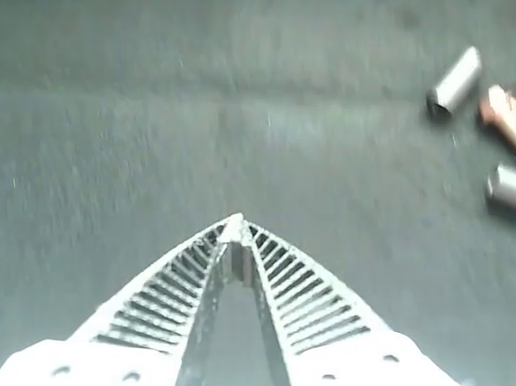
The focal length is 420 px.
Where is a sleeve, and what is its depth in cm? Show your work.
Location: (456, 81)
Endpoints: (430, 115), (480, 56)
Apparent size = √((480 − 430)² + (115 − 56)²) = 77 px
True size ≈ 4.5 cm
Depth = focal length × true size / apparent size = 420 × 4.5 / 77 = 24.5 cm
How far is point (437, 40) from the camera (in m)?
0.25
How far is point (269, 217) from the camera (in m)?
0.24
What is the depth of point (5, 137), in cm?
26.6
